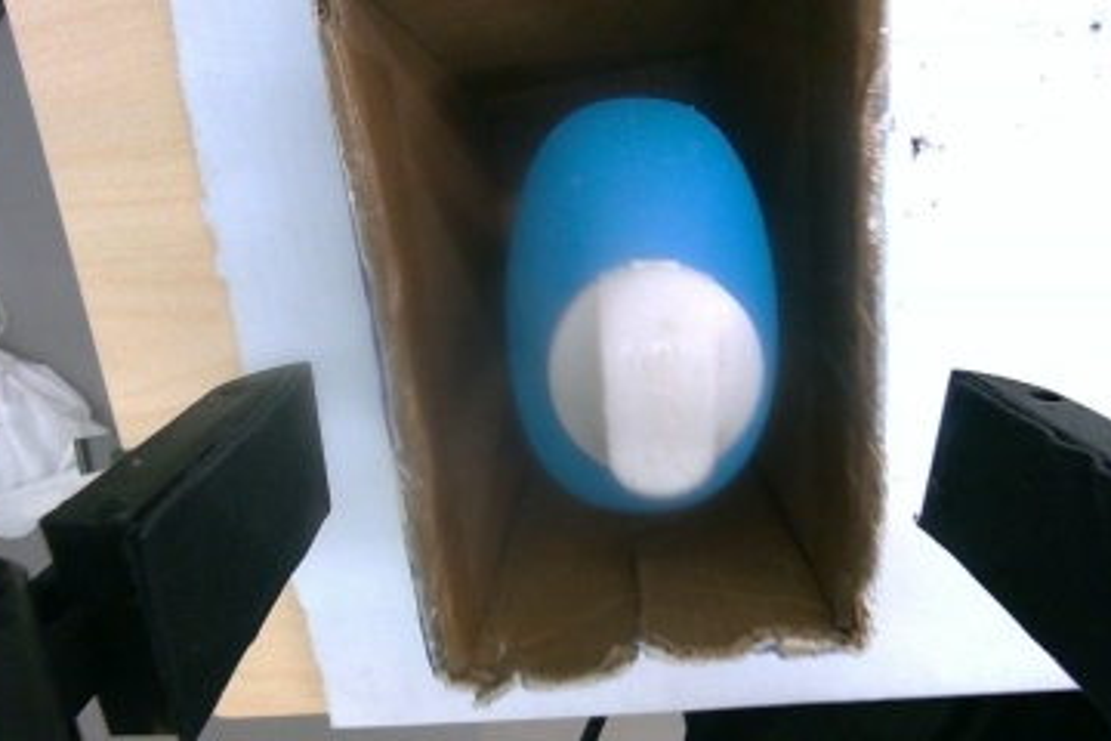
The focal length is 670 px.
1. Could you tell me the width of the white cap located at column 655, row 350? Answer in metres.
0.040
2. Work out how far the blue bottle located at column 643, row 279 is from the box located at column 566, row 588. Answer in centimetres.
9.0
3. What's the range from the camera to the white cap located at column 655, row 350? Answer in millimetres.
121
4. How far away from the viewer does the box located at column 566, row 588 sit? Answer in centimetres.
17.3
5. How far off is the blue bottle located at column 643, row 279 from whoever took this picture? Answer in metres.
0.124
